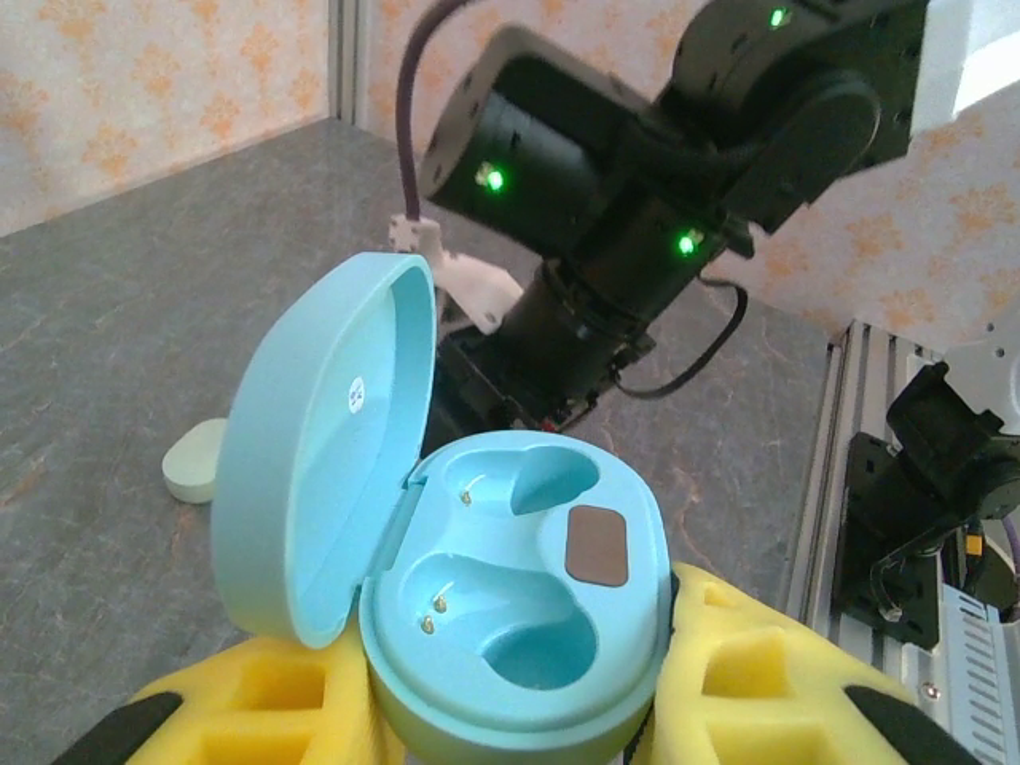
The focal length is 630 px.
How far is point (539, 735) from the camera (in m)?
0.064
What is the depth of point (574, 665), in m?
0.075
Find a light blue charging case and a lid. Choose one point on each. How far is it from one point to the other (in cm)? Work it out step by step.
Light blue charging case: pixel (507, 660), depth ≈ 7.8 cm
Lid: pixel (324, 437), depth ≈ 8.4 cm
Gap in the image plane ≈ 3.7 cm
Depth gap = 8.4 − 7.8 = 0.6 cm
Total distance = √(gap in the image plane² + depth gap²) = √(3.7² + 0.6²) = 3.7 cm
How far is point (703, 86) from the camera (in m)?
0.228
